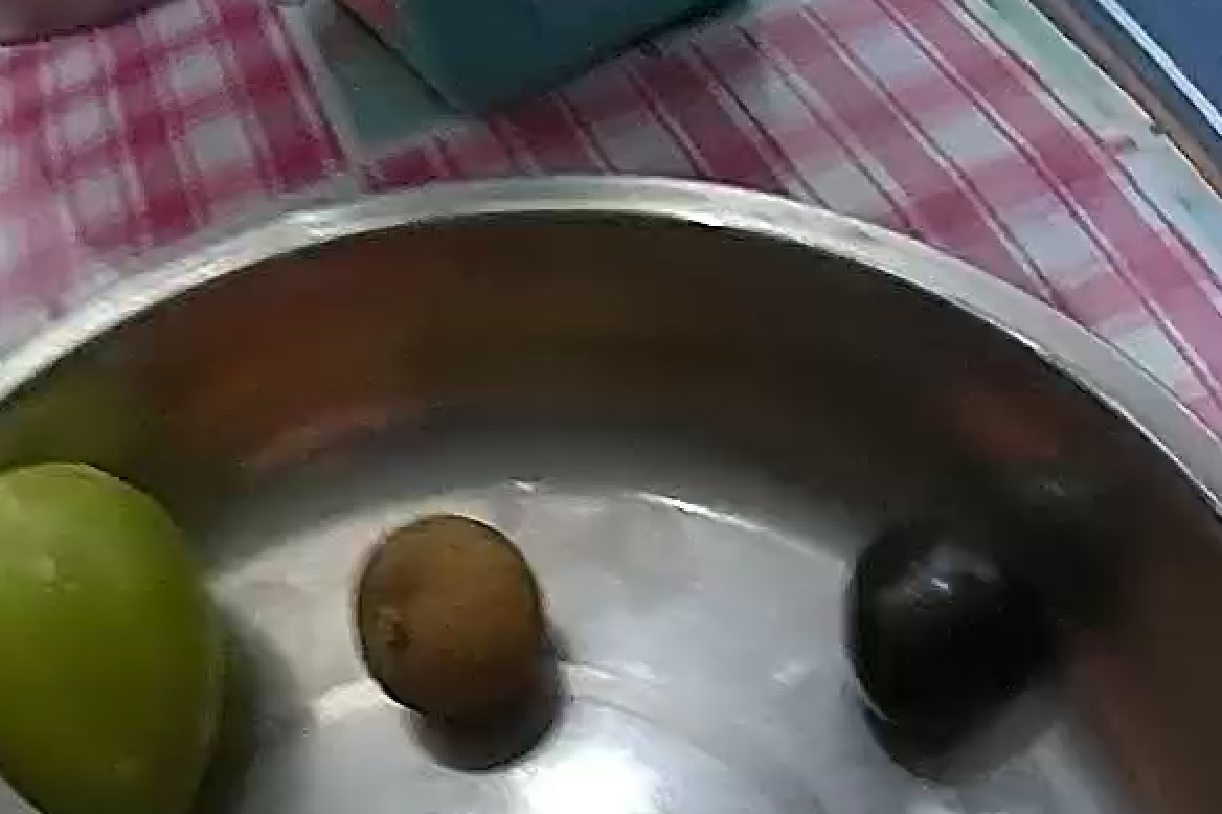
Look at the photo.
**Question:** If the camera were pointing due north, would the brown kiwi-like fruit at (446, 595) be west or east of the green mango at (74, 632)?
**Answer:** East.

**Question:** For the green mango to be kept by the crop, which half of the frame should be trimmed off, right or left?
**Answer:** Right.

